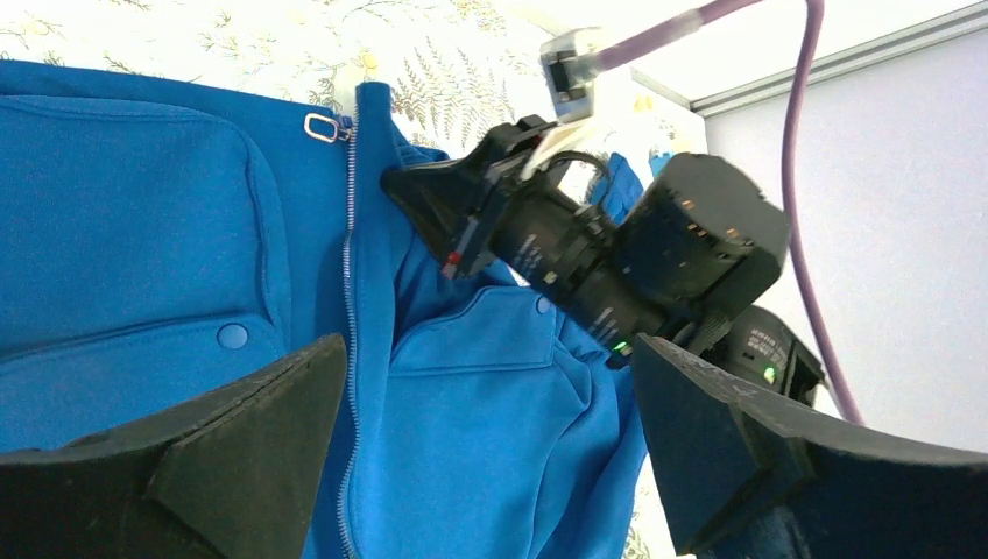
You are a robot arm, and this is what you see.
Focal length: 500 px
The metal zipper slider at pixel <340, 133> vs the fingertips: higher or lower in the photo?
The metal zipper slider at pixel <340, 133> is higher in the photo.
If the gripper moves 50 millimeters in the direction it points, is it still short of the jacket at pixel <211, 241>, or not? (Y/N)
Y.
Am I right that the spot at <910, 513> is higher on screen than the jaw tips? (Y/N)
N.
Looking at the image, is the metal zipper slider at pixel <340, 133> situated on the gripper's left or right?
Confirmed: left.
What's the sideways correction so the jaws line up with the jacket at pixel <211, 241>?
6.2 inches left, approximately.
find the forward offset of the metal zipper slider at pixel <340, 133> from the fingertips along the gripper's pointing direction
That'd be 8.9 inches.
